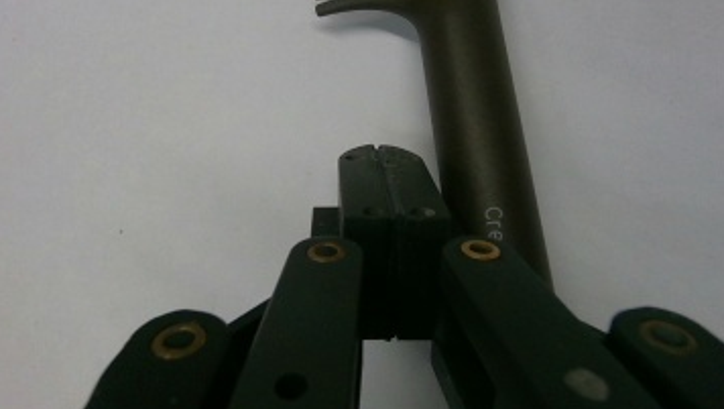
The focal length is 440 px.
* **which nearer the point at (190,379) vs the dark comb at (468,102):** the point at (190,379)
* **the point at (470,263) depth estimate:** 69mm
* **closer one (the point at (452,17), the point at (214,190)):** the point at (452,17)
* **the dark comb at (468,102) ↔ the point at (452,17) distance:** 22mm
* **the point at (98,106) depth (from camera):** 140mm
